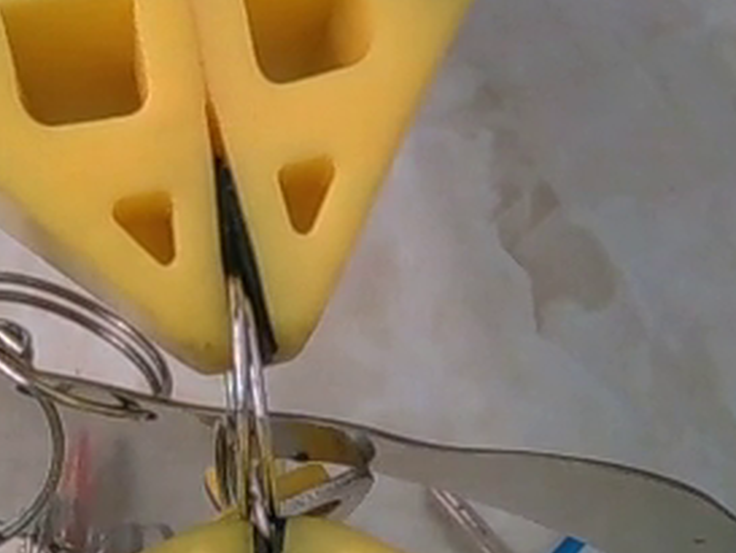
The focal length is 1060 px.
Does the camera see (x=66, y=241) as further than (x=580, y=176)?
No

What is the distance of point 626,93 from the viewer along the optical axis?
322mm

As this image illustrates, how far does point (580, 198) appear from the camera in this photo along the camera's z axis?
30.6 cm

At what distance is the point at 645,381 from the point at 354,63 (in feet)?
0.695

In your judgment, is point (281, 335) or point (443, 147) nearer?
point (281, 335)

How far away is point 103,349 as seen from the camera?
27.6 cm

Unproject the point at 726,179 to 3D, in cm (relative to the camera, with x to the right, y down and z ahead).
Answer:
(10.2, -2.8, 31.3)

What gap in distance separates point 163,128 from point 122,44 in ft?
0.034

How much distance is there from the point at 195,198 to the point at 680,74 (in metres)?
0.268

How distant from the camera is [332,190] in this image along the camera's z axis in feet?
0.296

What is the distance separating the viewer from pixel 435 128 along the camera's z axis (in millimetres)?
311

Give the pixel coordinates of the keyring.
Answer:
[246, 381]

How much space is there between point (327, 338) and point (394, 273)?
0.086ft

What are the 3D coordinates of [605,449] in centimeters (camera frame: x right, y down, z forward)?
(5.9, 4.3, 27.8)

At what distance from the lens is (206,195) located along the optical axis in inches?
3.43

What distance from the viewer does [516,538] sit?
0.866 feet

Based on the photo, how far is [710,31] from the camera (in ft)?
1.095

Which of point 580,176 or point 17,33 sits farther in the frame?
point 580,176
